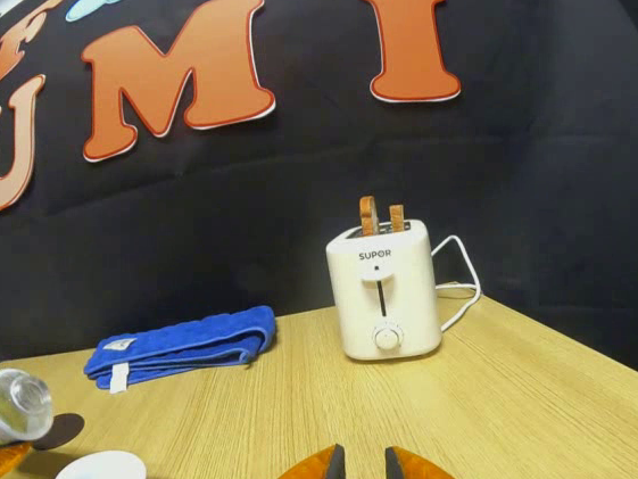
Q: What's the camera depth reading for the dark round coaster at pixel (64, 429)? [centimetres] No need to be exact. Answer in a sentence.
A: By my estimate, the dark round coaster at pixel (64, 429) is 32 cm from the camera.
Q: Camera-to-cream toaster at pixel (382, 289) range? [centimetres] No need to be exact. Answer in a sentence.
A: The cream toaster at pixel (382, 289) appears at a camera distance of 39 cm.
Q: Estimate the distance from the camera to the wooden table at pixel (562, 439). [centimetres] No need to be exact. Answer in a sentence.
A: The camera is separated from the wooden table at pixel (562, 439) by 18 cm.
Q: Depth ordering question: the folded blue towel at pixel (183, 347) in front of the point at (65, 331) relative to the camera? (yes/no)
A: Yes
